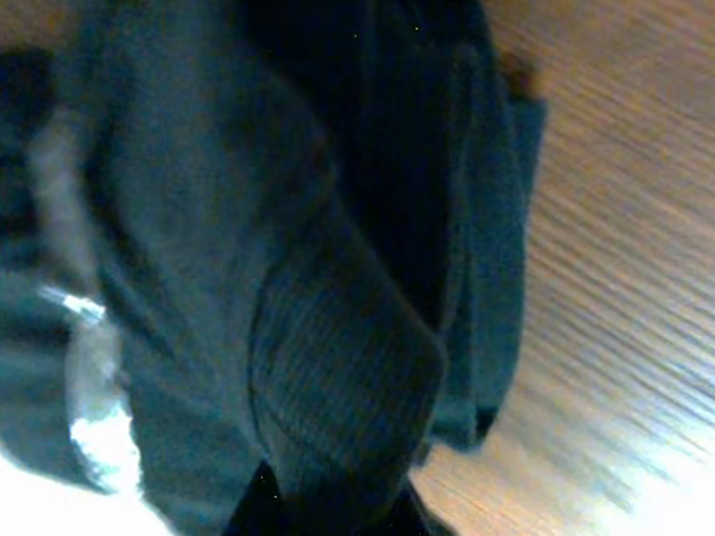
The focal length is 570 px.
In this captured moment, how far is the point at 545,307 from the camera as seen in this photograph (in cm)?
10.8

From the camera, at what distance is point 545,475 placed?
0.123m

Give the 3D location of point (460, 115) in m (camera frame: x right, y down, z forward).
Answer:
(0.017, -0.026, 0.095)

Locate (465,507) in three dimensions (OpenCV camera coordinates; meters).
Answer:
(0.026, 0.057, 0.137)

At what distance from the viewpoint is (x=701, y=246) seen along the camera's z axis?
0.306ft

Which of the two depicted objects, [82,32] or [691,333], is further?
[82,32]

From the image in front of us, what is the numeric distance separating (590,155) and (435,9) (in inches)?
1.39

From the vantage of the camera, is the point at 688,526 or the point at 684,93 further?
the point at 688,526

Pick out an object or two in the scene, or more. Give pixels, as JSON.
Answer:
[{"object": "dark ribbed garment", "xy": [263, 206]}]

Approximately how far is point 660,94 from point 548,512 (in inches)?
3.53

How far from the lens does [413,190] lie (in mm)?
97

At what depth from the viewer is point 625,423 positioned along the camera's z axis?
0.365ft

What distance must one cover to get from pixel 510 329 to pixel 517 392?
0.050 feet

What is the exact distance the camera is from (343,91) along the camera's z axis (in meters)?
0.098

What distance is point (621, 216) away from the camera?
0.097 m

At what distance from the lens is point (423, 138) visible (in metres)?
0.096

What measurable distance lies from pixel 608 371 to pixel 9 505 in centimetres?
26.5

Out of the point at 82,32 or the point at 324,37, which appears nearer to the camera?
the point at 324,37
